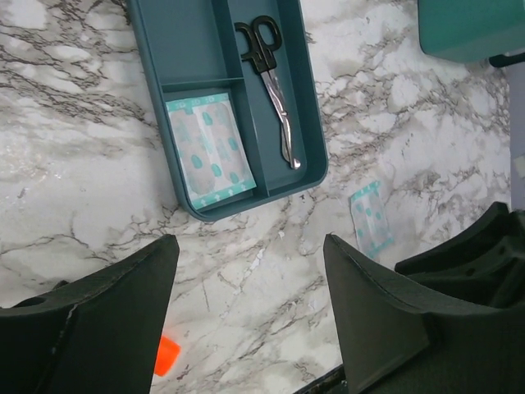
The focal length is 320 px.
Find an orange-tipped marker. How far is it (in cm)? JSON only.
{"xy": [168, 352], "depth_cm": 25.2}
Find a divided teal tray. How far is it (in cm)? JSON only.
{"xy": [192, 47], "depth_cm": 26.8}
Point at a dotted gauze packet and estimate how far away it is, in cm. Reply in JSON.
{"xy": [367, 207], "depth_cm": 40.7}
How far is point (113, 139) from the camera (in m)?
0.238
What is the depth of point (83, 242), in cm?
22.8
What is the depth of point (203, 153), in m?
0.274
